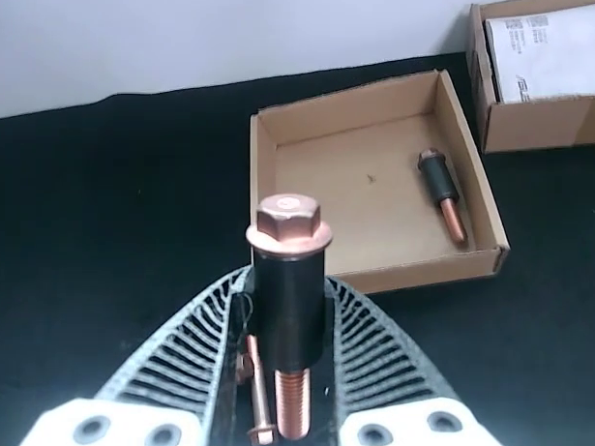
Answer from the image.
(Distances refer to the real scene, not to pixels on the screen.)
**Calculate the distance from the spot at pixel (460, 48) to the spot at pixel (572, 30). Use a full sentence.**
The actual distance between the spot at pixel (460, 48) and the spot at pixel (572, 30) is close to 9.0 centimeters.

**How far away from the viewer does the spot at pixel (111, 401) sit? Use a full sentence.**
Relative to the camera, the spot at pixel (111, 401) sits at a depth of 8.3 centimeters.

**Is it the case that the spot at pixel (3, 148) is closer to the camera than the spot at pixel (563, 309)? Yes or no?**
No.

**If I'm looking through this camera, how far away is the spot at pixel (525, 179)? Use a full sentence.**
In this image, the depth of the spot at pixel (525, 179) is roughly 32.1 centimeters.

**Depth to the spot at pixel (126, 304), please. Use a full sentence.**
The distance from the camera to the spot at pixel (126, 304) is 35.1 centimeters.

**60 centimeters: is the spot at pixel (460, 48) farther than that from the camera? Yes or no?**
No.

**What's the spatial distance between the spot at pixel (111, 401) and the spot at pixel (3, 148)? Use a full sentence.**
Between the spot at pixel (111, 401) and the spot at pixel (3, 148), the distance is 54.1 centimeters.

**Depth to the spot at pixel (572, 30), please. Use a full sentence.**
The distance from the camera to the spot at pixel (572, 30) is 33.0 centimeters.

